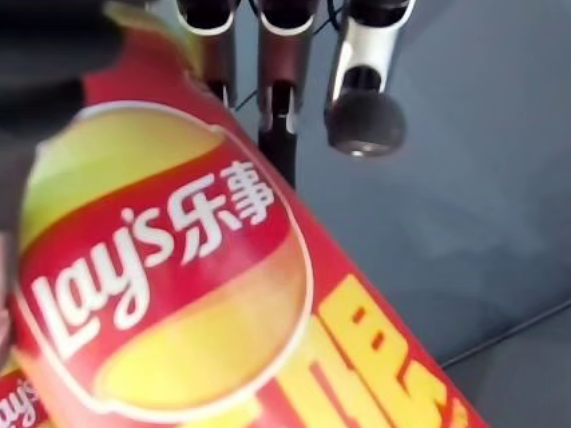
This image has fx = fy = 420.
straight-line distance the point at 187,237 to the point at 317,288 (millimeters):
25
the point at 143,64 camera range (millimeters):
84
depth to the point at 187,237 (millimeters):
72
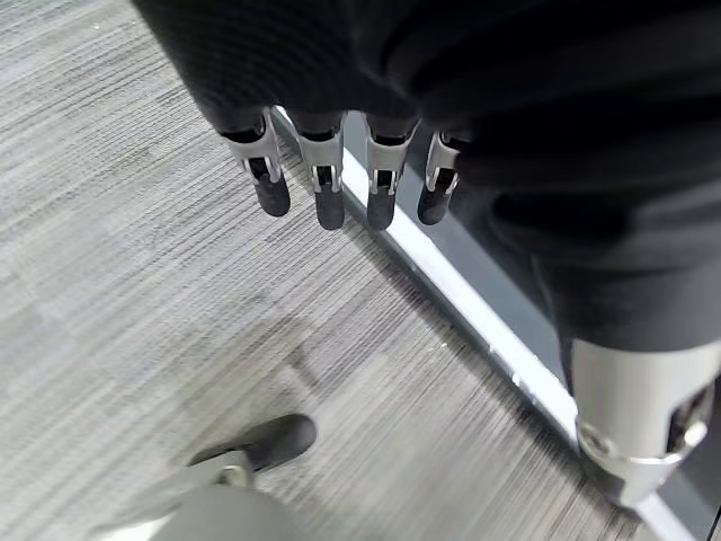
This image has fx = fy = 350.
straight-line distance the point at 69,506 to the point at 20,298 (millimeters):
271
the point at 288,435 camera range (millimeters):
497
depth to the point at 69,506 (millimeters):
434
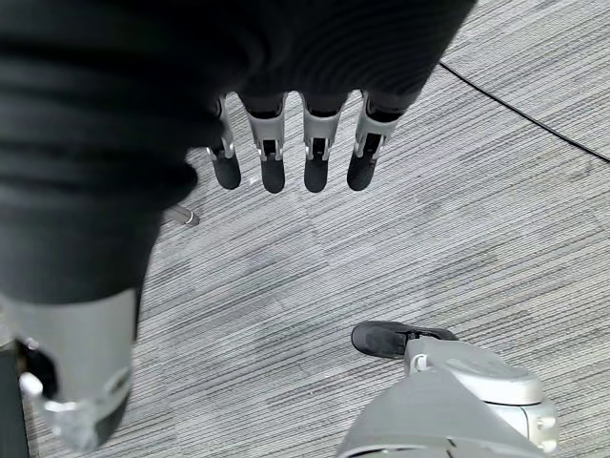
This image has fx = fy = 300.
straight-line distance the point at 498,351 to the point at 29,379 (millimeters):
625
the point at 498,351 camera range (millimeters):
513
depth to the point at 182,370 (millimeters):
662
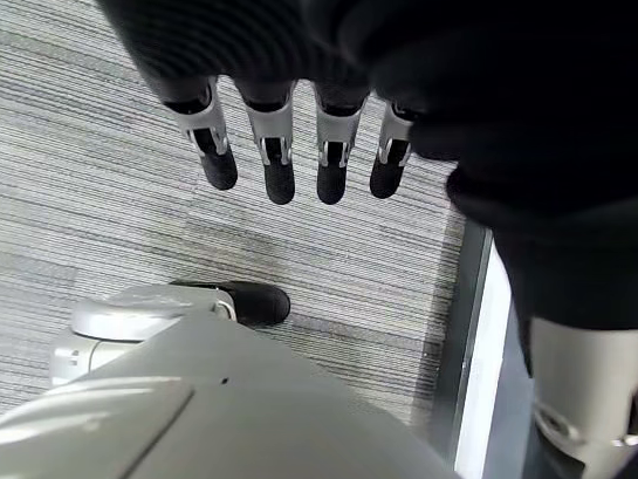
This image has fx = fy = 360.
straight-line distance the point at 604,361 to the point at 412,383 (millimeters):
532
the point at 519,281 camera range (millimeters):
67
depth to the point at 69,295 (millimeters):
467
